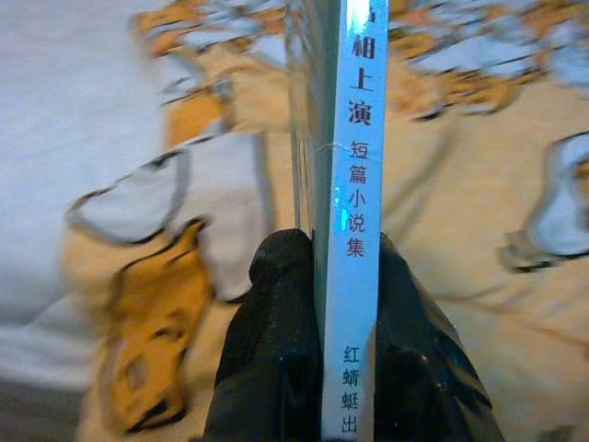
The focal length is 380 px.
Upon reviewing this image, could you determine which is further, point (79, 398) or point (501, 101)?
point (501, 101)

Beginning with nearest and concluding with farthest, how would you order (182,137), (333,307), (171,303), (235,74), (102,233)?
(333,307) → (171,303) → (102,233) → (182,137) → (235,74)

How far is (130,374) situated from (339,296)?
270 millimetres

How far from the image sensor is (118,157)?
0.44m

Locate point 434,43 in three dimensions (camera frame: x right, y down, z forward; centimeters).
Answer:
(22.6, -29.5, 61.5)

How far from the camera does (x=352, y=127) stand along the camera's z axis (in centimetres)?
6.4

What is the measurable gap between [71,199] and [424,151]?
0.37 metres

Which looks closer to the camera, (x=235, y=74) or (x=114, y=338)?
(x=114, y=338)

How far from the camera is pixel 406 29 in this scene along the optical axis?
67.7 cm

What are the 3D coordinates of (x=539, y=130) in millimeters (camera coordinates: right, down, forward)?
(268, -102, 413)

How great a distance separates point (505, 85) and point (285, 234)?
0.52 meters

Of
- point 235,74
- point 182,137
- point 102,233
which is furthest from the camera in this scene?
point 235,74

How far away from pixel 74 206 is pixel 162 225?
10.3 cm

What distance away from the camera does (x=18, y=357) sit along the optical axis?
0.35 m

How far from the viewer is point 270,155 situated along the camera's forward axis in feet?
1.13

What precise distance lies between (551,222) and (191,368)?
1.030ft

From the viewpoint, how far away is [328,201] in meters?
0.06

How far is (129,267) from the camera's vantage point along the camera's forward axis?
0.29m

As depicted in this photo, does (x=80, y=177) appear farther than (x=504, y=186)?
Yes

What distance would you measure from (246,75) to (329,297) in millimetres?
438

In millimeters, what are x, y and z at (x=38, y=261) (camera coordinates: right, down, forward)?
(-242, 37, 346)

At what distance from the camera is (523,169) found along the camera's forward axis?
367 mm

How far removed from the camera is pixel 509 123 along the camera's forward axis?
427 mm
